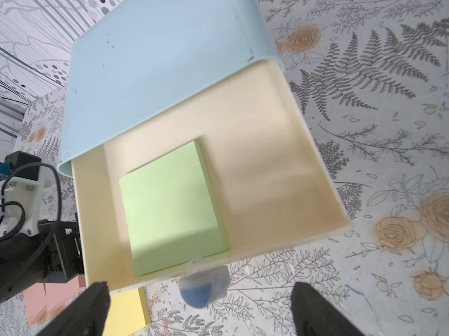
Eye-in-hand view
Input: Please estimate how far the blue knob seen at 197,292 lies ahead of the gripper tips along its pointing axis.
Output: The blue knob seen at 197,292 is 17 mm ahead.
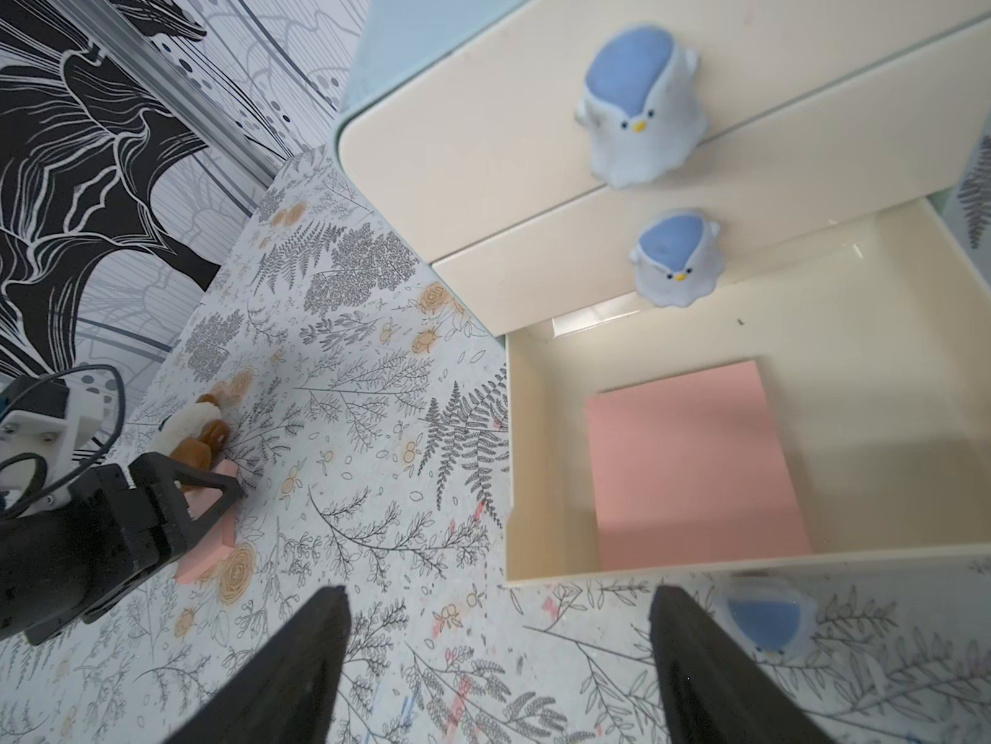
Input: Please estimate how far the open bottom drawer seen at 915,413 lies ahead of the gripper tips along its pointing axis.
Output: The open bottom drawer seen at 915,413 is 76 mm ahead.
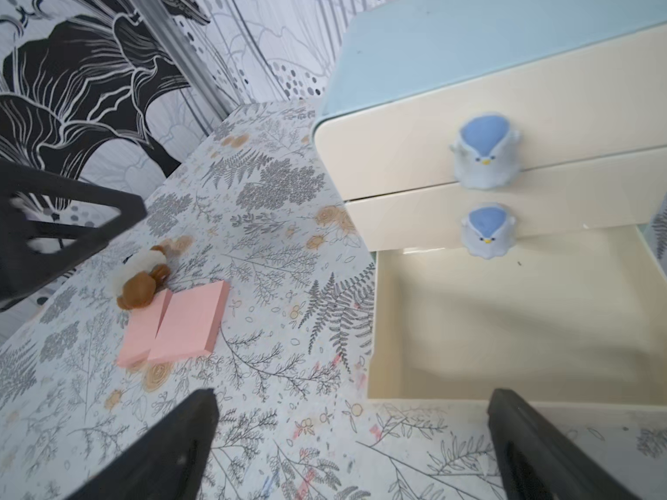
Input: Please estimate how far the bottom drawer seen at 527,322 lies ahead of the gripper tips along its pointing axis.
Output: The bottom drawer seen at 527,322 is 104 mm ahead.
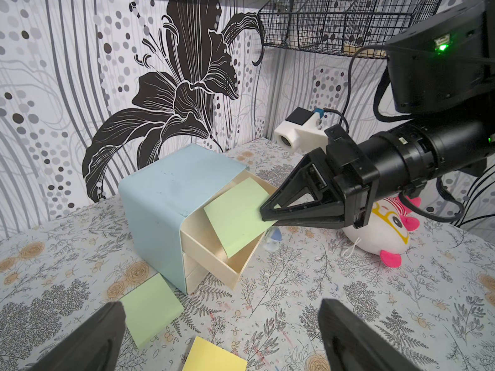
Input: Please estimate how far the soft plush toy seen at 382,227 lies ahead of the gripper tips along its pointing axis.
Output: The soft plush toy seen at 382,227 is 261 mm ahead.
